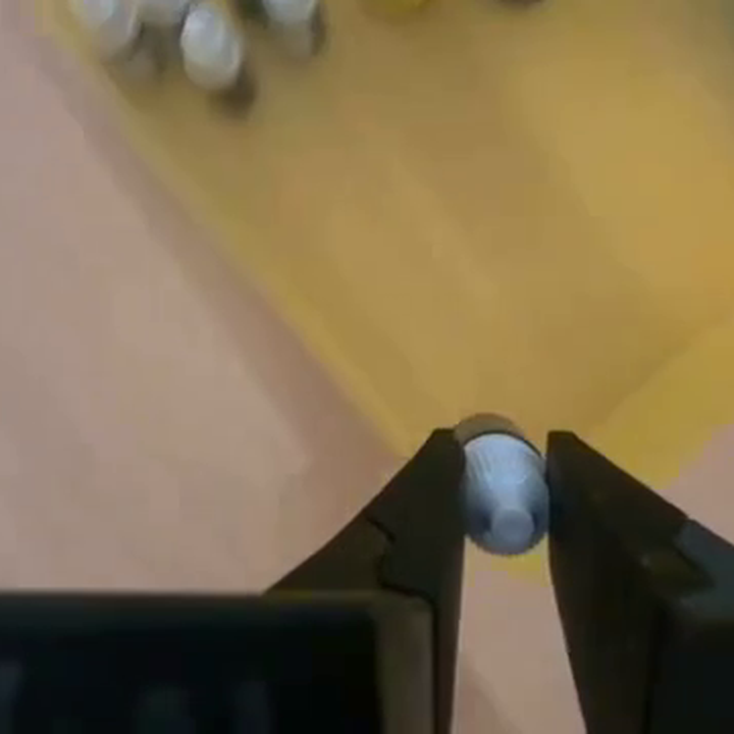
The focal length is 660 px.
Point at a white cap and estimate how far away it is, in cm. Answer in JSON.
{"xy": [208, 37], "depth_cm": 21.0}
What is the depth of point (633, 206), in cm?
26.4
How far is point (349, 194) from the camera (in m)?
0.252
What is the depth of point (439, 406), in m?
0.250
